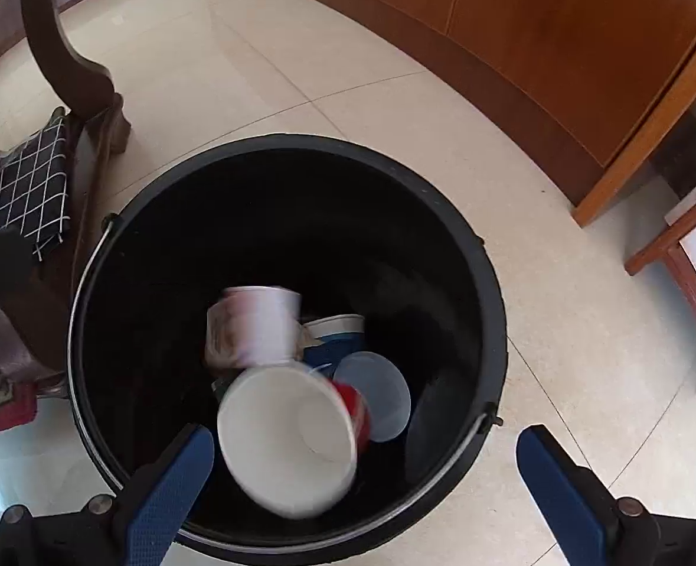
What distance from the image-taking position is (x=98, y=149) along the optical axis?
0.435 metres

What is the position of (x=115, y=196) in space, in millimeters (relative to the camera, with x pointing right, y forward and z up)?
(-392, 510, 156)

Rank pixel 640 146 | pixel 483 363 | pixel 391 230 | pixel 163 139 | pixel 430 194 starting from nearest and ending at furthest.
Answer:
1. pixel 483 363
2. pixel 430 194
3. pixel 391 230
4. pixel 640 146
5. pixel 163 139

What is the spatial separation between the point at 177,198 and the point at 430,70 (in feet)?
2.170

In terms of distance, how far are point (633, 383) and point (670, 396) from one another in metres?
0.099

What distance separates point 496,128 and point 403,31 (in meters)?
0.312

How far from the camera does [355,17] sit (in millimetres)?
762

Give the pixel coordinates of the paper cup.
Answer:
(290, 443)

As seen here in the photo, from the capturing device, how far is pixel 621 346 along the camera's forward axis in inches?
16.54

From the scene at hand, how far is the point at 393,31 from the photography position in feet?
2.233

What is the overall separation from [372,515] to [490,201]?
49.3 centimetres

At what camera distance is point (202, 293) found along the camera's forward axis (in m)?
0.294

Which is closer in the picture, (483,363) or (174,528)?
(174,528)

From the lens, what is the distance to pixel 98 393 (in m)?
0.162

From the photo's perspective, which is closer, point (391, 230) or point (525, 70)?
point (391, 230)

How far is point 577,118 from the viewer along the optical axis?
0.425 m

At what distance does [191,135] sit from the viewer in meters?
0.567

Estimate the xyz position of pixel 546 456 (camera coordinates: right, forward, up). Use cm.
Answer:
(5.5, 8.1, -4.7)
